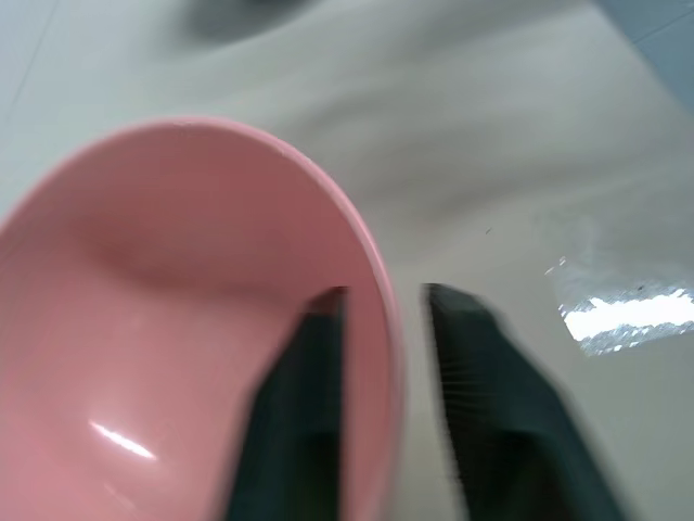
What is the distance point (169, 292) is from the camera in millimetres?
153

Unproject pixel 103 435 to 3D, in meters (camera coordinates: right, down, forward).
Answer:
(-0.085, 0.060, 0.147)

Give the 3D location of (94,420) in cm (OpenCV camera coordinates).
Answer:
(-8.8, 5.5, 14.8)

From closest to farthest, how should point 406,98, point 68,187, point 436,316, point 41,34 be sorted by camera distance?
1. point 436,316
2. point 68,187
3. point 406,98
4. point 41,34

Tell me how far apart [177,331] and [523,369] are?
0.405 ft

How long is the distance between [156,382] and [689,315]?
0.590 feet

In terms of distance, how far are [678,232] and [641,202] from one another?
16 mm

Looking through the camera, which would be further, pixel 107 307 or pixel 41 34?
pixel 41 34

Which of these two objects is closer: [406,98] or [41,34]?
[406,98]

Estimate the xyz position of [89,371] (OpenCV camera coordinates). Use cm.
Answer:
(-9.1, 3.9, 15.0)

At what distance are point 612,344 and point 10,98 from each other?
436 mm

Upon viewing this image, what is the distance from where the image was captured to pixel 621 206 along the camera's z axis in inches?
6.11

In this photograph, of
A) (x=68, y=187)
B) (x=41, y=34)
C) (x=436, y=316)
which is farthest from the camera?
(x=41, y=34)

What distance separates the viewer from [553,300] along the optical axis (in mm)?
148

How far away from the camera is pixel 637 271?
145mm

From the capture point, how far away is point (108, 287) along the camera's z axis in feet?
0.49

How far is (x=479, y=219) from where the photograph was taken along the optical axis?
16.6 cm

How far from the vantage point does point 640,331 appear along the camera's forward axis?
13.7 centimetres

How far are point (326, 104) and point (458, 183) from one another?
8.6cm

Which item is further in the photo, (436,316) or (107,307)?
(107,307)

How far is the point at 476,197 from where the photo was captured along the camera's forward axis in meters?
0.17

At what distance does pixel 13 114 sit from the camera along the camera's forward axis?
1.056ft
